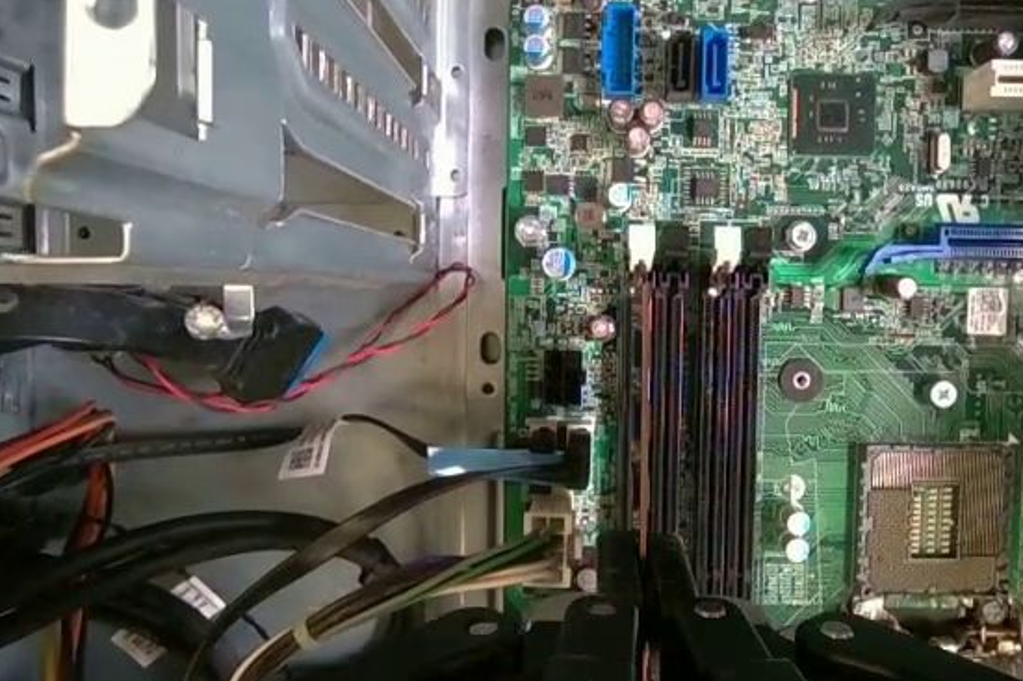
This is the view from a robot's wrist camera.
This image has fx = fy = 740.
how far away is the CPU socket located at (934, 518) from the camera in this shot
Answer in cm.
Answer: About 20.3cm
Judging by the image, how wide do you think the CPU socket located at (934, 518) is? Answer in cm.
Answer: About 4.2cm
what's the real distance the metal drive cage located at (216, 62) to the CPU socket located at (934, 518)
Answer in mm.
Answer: About 202mm
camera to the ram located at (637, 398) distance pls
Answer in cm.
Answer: About 19.5cm
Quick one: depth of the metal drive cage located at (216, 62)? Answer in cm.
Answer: About 7.4cm
